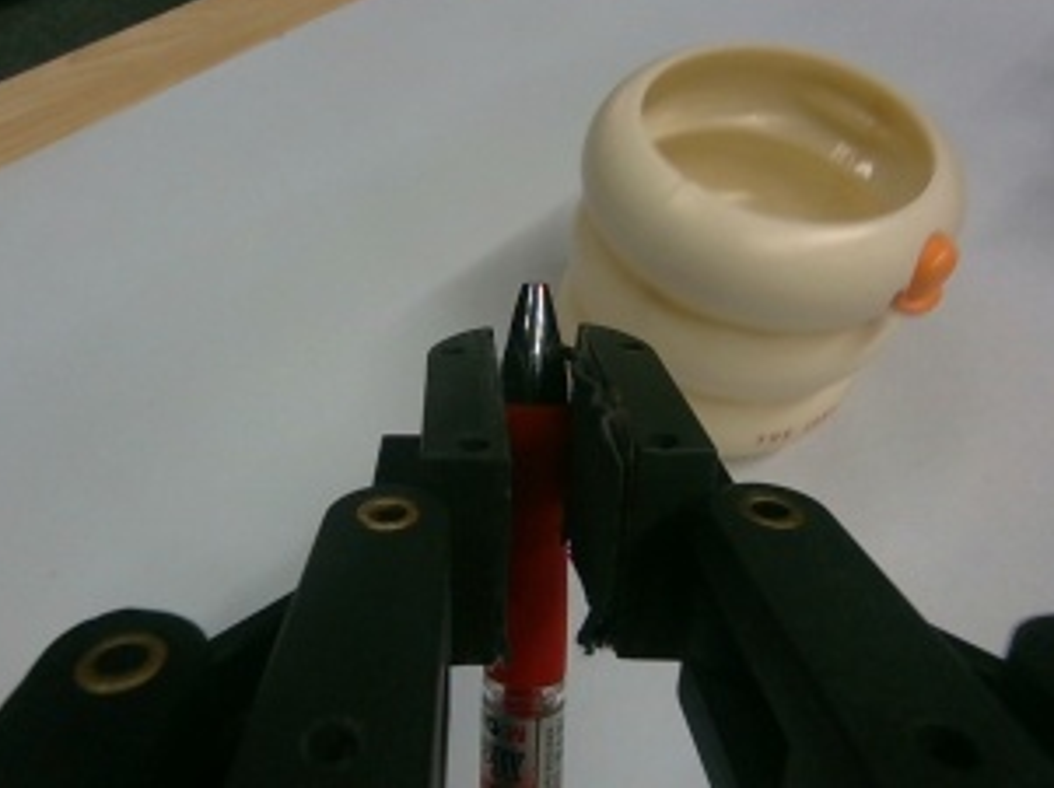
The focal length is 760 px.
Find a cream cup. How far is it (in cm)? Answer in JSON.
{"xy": [765, 239], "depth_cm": 18.3}
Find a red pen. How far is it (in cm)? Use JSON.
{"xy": [527, 527], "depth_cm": 10.3}
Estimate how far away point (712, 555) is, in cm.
7.2
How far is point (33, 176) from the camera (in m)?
0.335
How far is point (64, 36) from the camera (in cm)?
152.9
